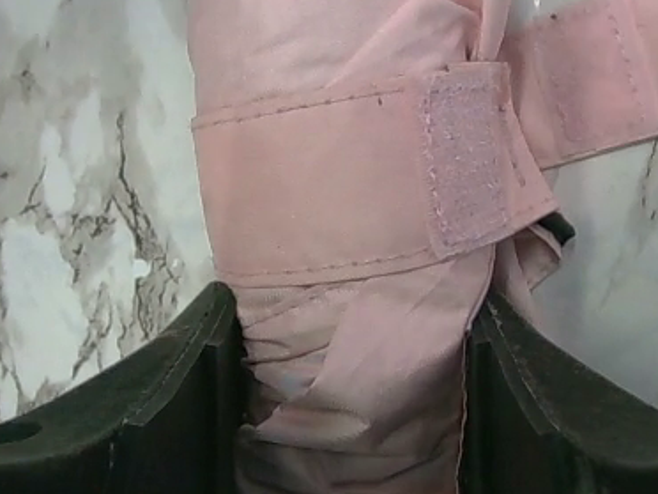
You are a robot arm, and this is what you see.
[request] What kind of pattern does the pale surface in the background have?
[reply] It has a marble-like pattern with grey and brownish veins.
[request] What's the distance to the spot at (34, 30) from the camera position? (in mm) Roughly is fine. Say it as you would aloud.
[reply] Two hundred sixteen millimetres.
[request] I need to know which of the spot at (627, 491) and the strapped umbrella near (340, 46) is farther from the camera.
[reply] The strapped umbrella near (340, 46).
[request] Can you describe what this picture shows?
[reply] Dark gripper fingers are on either side of a bundle of folded pink fabric with a strap around it, over a pale marbled surface.
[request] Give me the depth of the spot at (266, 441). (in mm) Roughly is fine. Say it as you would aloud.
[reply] One hundred eighteen millimetres.
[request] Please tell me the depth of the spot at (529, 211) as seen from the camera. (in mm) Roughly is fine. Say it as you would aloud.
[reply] One hundred eighteen millimetres.
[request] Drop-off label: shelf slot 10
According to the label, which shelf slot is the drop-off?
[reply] Shelf slot 10
